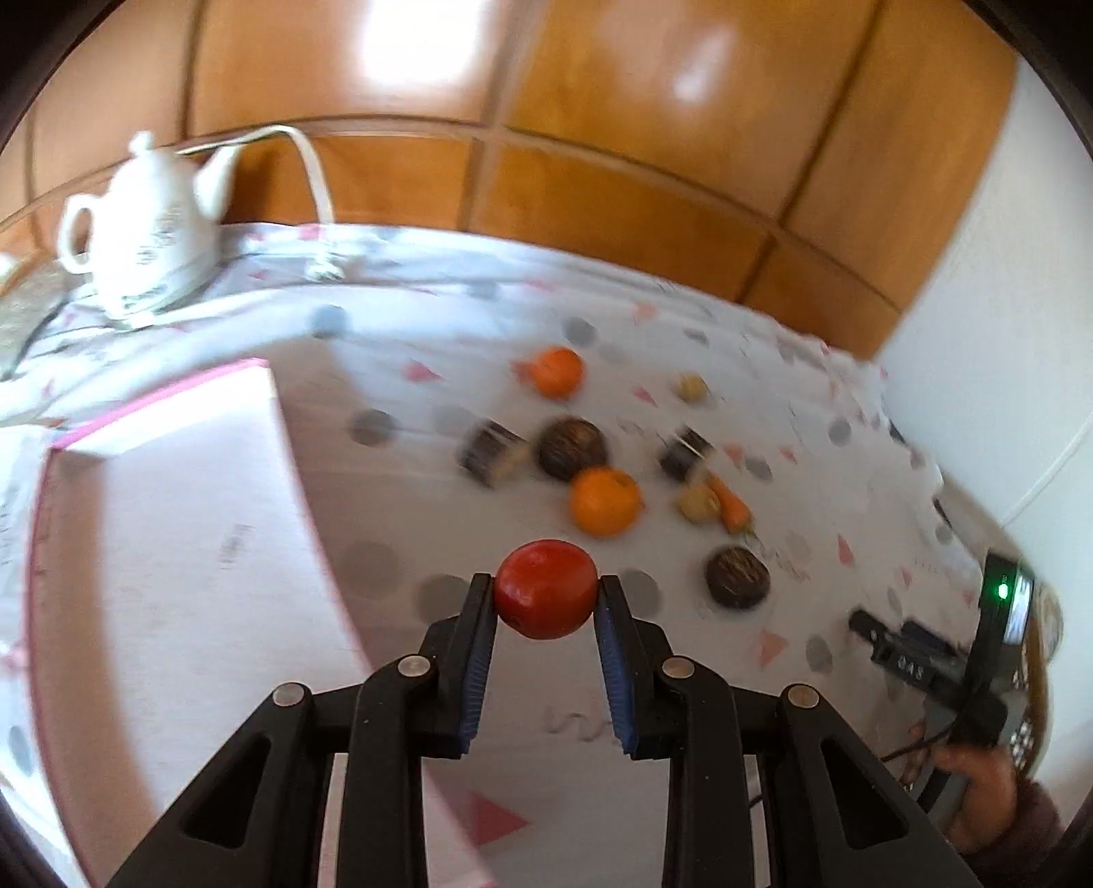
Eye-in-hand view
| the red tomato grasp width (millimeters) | 28 |
